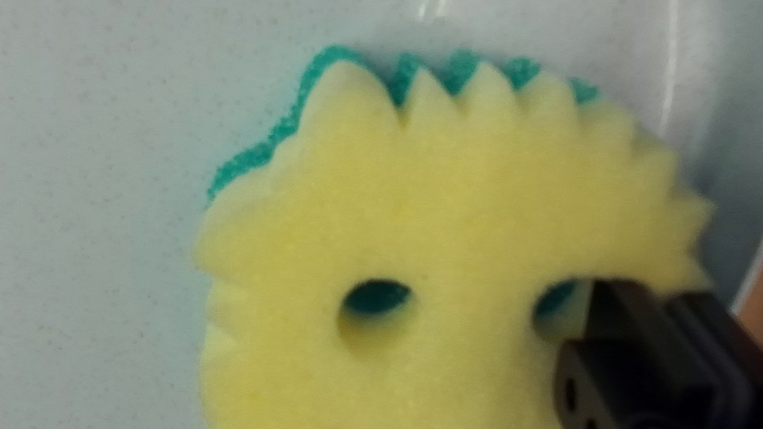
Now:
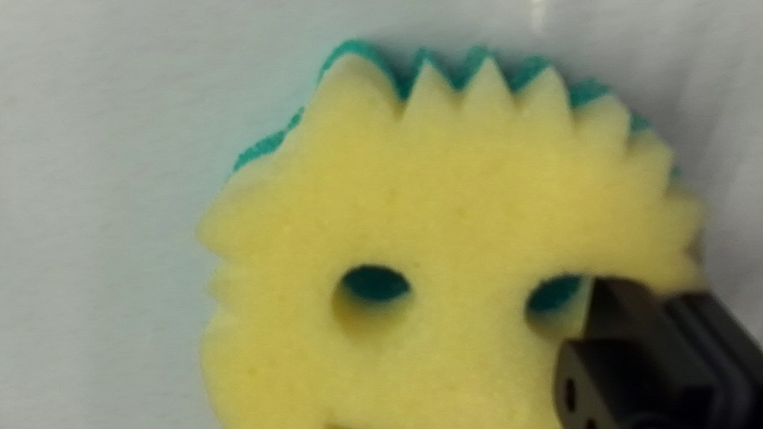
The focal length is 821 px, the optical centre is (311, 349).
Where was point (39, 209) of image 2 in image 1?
out of view
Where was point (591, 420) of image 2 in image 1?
on the gripper
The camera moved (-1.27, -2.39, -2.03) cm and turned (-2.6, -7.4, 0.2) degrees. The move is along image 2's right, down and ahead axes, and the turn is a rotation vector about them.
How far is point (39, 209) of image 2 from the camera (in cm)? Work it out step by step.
Same point in image 1: out of view, so can't triangulate
Estimated depth ≈ 18.2 cm
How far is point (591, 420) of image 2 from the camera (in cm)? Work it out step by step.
Same point in image 1: it moves with the camera, so can't triangulate
Estimated depth ≈ 13.3 cm
